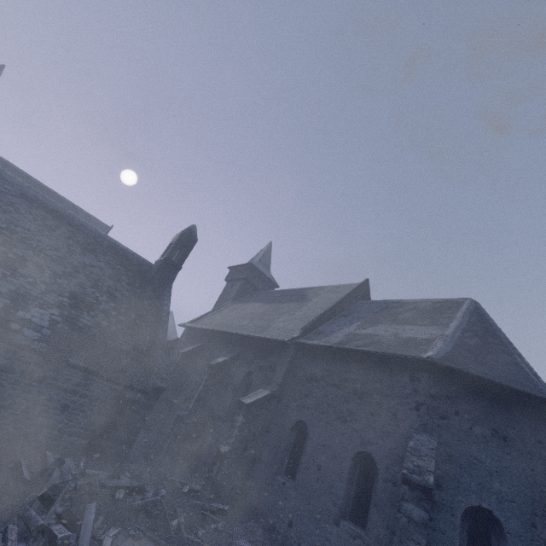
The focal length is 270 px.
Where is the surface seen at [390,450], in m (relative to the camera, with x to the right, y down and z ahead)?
(3.57, 5.42, 8.31)

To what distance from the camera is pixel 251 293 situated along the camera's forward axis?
27.5 meters

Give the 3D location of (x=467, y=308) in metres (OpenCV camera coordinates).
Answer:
(8.41, 1.53, 11.77)

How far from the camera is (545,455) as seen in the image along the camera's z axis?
749cm

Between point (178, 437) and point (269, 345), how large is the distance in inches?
246

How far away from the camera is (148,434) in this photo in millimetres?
16531

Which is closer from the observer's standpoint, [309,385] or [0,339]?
[0,339]

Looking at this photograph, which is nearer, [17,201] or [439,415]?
[439,415]

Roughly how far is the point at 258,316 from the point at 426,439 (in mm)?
12404

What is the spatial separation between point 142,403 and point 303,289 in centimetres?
1394

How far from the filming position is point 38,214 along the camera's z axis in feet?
44.1

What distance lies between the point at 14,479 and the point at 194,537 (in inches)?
186

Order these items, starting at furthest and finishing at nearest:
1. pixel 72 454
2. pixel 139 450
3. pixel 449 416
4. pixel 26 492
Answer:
pixel 139 450
pixel 72 454
pixel 449 416
pixel 26 492

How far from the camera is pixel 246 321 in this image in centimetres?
1880

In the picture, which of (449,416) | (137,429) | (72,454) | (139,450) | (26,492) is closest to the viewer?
(26,492)

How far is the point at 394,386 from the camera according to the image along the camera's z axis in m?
9.30

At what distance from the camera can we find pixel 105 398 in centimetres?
1020

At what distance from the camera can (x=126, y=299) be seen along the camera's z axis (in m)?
13.8

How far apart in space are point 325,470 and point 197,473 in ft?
22.6

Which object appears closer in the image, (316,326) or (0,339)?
(0,339)

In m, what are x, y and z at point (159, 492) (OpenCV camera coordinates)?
(-3.63, 7.05, 8.76)

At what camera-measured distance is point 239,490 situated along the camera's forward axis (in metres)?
10.7

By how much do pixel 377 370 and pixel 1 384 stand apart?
12.4 m
